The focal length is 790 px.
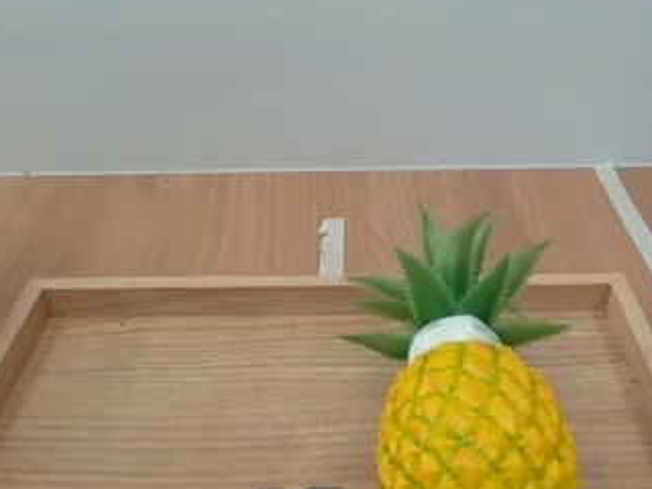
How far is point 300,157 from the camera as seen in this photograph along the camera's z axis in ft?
1.59

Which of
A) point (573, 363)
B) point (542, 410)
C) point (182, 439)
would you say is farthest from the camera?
point (573, 363)

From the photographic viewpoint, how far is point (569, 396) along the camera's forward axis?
0.30 m

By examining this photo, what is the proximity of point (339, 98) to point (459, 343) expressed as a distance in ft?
0.82

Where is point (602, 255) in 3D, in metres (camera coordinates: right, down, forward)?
(0.141, 0.006, 0.394)

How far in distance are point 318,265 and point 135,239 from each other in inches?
4.00

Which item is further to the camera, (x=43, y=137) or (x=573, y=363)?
(x=43, y=137)

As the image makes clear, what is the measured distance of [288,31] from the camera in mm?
442

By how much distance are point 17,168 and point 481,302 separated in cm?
33.5

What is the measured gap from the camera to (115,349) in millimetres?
334

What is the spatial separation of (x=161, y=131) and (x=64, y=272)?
115 mm

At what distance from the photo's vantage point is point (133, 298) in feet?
1.14

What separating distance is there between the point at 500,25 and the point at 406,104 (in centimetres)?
6.8

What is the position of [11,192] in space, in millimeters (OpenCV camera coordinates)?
(-182, -29, 477)

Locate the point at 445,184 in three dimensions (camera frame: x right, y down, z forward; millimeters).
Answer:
(71, -35, 465)

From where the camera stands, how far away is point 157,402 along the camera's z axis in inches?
11.98

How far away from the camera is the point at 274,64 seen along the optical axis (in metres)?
0.45

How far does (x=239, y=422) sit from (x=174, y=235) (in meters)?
0.16

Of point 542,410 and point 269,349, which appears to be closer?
point 542,410

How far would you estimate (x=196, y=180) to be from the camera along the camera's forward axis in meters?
0.48

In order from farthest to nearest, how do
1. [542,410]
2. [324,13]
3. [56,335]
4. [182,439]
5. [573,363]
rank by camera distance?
[324,13]
[56,335]
[573,363]
[182,439]
[542,410]

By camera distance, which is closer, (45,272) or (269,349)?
(269,349)

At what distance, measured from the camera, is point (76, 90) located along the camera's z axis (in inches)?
18.33
